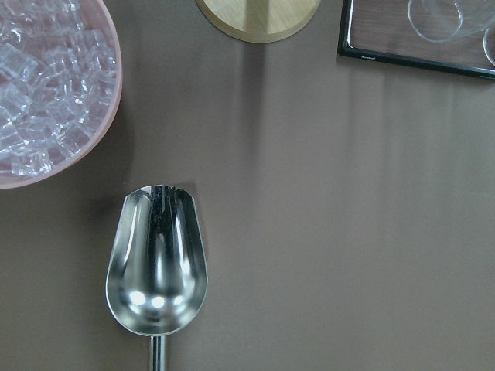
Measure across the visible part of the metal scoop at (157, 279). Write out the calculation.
Actual size ≈ 14.7 cm
Endpoints: (146, 336), (175, 187)
Size in pixels = √((175 − 146)² + (336 − 187)²) = 152 px
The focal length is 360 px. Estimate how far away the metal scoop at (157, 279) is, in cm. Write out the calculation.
Depth = focal length × actual size ÷ size in pixels = 360 × 14.7 ÷ 152 = 34.8 cm
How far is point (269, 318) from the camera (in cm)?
40.0
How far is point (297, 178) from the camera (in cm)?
40.1
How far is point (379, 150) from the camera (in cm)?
41.1
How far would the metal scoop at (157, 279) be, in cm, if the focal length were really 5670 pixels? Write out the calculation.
Depth = focal length × actual size ÷ size in pixels = 5670 × 14.7 ÷ 152 = 548.3 cm
